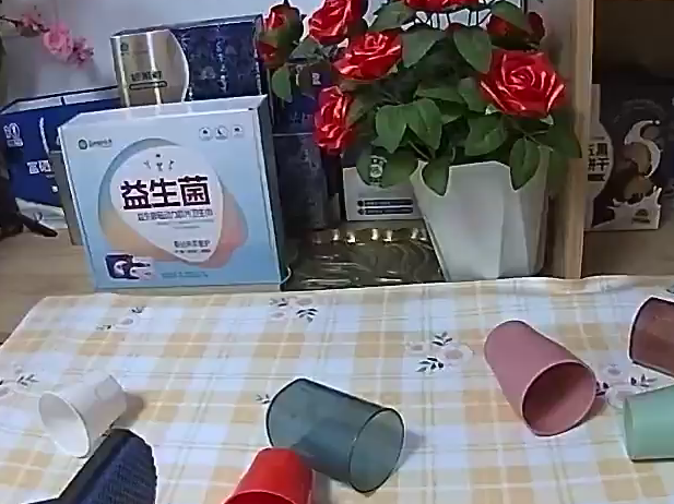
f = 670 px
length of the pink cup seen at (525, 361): 4.6 inches
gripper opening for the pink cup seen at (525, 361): 2.5 inches
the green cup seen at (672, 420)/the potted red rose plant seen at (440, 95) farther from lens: the potted red rose plant
